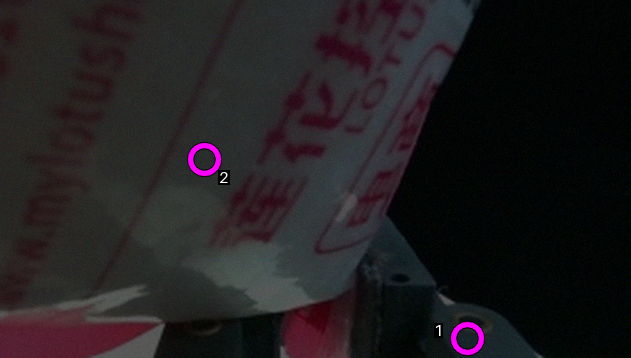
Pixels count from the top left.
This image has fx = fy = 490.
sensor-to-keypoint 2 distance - 2 inches
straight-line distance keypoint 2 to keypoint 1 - 2 inches
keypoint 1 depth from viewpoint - 3 inches
